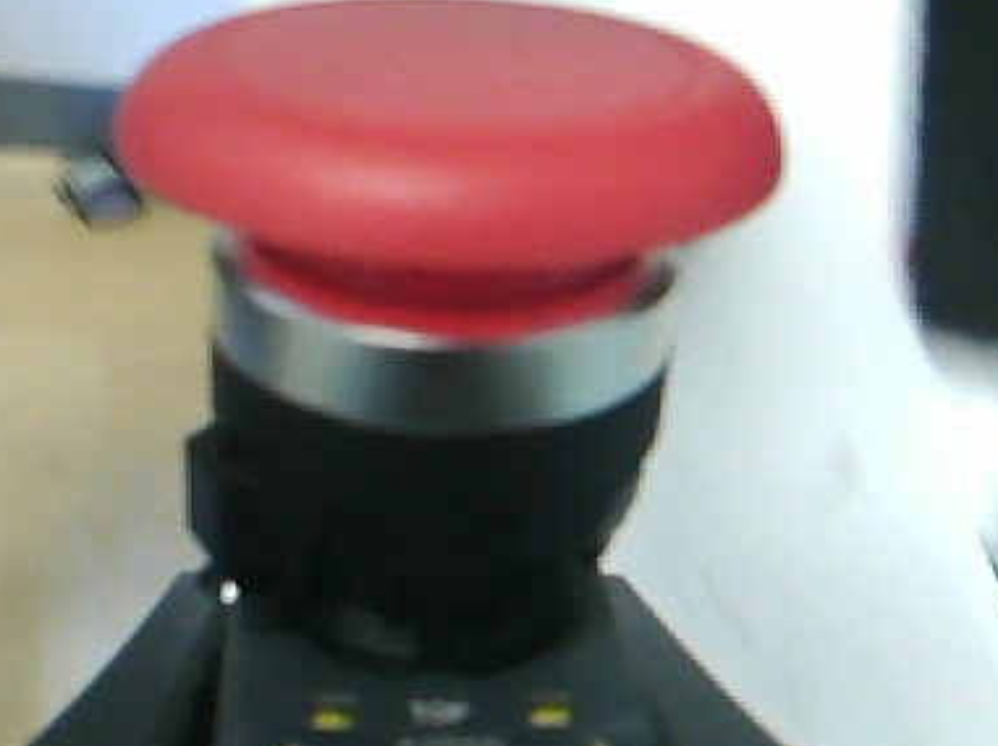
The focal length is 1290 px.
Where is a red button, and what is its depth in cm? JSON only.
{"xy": [443, 166], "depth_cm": 7.1}
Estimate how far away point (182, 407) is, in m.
1.102
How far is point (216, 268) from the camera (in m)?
0.084
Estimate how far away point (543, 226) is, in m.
0.071
